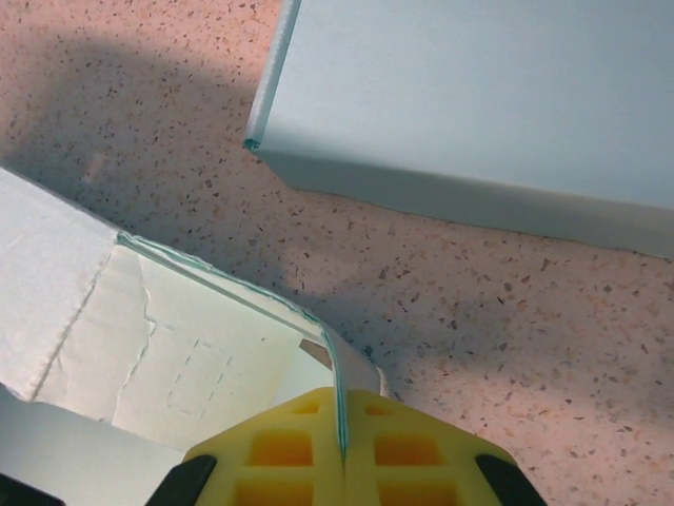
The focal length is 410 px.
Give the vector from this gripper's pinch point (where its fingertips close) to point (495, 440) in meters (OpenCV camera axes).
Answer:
(0.055, 0.031, 0.054)

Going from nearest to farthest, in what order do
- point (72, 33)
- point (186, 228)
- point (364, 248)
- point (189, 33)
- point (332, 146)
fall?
point (332, 146)
point (364, 248)
point (186, 228)
point (189, 33)
point (72, 33)

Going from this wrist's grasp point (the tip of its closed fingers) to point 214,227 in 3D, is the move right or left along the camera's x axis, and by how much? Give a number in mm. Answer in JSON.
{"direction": "left", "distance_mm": 61}

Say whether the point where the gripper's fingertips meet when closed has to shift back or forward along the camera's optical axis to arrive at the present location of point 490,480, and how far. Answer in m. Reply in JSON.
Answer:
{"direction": "back", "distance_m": 0.037}

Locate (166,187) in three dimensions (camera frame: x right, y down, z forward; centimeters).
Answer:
(-8.8, -3.6, 21.0)

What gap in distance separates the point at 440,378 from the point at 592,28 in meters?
0.124

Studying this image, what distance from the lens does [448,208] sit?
5.95 inches

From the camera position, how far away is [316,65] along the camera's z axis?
0.148m

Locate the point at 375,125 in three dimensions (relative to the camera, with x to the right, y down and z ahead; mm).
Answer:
(12, -44, 137)

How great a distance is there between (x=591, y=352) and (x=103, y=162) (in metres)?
0.248

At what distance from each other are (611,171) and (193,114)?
0.615ft

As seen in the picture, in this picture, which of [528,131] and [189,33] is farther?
[189,33]

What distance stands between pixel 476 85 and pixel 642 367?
0.358 ft

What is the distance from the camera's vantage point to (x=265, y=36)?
0.681 feet

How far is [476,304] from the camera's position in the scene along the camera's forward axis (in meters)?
0.157

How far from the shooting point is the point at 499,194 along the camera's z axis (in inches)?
5.09

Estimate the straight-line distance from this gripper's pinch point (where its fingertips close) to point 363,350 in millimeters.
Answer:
73

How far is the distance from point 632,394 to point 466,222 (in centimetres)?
8.1

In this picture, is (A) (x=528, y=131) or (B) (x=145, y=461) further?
(B) (x=145, y=461)

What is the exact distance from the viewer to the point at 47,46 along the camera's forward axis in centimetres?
25.5

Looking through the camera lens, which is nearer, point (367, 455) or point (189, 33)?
point (367, 455)

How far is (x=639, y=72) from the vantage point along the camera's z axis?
0.115m

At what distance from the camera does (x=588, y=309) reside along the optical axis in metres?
0.146

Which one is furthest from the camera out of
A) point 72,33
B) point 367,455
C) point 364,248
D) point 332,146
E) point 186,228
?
point 72,33

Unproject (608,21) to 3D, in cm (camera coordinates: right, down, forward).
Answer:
(7.9, -6.9, 12.0)

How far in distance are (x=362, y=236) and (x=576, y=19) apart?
0.335 ft

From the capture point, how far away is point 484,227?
0.161 m
